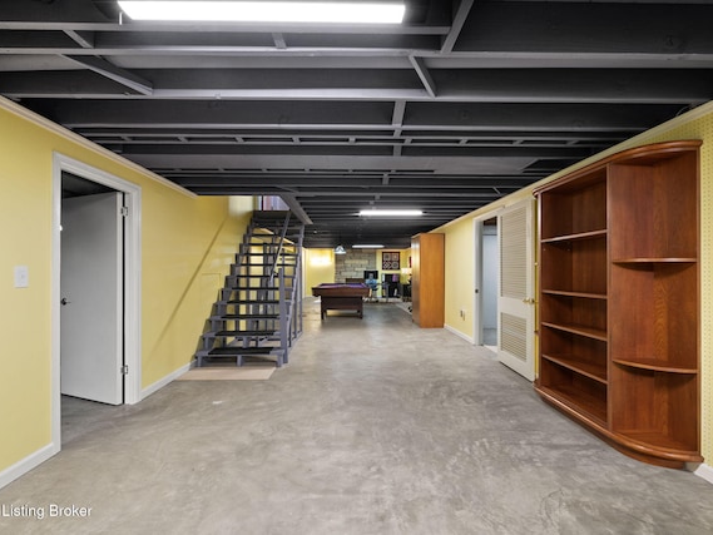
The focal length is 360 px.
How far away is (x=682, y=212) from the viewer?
242cm

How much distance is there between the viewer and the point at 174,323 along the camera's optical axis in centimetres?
426

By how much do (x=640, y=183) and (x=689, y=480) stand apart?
192 centimetres

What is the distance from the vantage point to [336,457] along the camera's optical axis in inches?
95.8

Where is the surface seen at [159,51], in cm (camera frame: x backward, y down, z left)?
(-169, -103, 94)

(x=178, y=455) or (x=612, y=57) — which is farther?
(x=178, y=455)

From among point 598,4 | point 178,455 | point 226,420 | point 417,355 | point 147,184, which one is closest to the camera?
point 598,4

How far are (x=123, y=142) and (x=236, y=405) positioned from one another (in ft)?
8.27

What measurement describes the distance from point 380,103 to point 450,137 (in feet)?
2.06

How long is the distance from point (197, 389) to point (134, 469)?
5.42 feet

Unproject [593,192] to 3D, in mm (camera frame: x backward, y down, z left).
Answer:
(-3174, -662, -2080)

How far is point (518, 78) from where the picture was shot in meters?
2.14

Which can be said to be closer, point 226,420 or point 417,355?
point 226,420

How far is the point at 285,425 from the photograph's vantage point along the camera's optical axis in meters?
2.96

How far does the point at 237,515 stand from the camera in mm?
1853

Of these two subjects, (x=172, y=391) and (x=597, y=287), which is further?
(x=172, y=391)

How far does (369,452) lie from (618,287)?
6.95 feet

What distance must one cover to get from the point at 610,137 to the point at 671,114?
0.37 metres

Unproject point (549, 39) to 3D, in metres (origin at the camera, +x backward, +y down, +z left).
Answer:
(-1.70, -1.07, -0.91)

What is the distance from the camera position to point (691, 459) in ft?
7.40

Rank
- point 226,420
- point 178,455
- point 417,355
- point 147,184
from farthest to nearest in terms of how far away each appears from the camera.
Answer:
point 417,355 → point 147,184 → point 226,420 → point 178,455

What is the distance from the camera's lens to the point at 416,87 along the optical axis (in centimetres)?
214

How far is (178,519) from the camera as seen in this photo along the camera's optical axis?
1.82m
